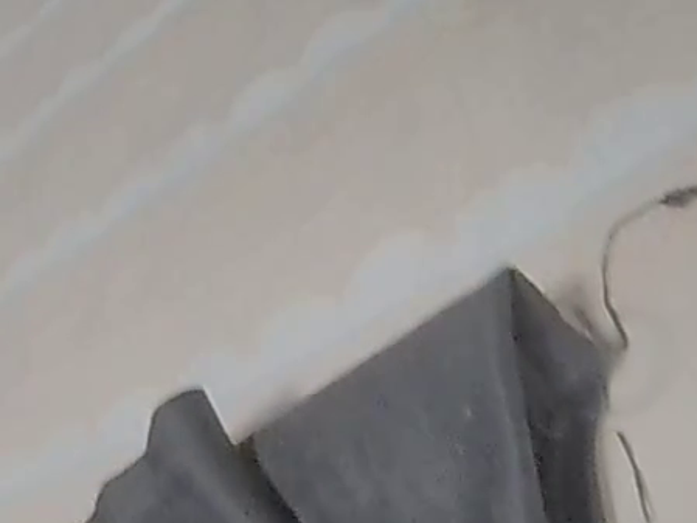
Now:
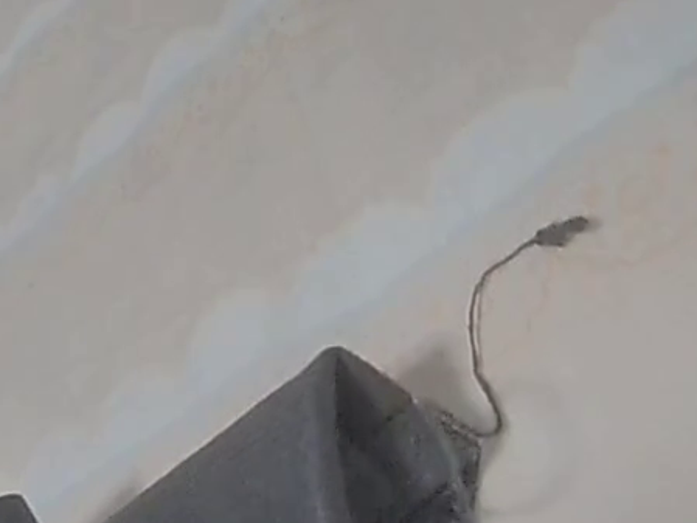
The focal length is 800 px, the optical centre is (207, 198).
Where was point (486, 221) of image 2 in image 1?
[620, 184]
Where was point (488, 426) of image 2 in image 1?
[615, 343]
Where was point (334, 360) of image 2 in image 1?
[509, 277]
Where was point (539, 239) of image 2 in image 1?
[664, 200]
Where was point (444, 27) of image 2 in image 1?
[590, 30]
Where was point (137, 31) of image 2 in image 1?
[298, 8]
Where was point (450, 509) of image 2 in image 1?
[588, 403]
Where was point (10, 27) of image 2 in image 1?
out of view
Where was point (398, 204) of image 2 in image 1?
[546, 169]
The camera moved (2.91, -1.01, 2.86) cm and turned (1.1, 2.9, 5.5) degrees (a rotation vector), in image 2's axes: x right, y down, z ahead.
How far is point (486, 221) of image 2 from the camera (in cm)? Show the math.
Same point in image 1: (620, 184)
Lens distortion: too large to triangulate
Estimated depth ≈ 11.9 cm
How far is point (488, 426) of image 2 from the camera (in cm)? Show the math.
Same point in image 1: (615, 343)
Lens distortion: too large to triangulate
Estimated depth ≈ 10.6 cm
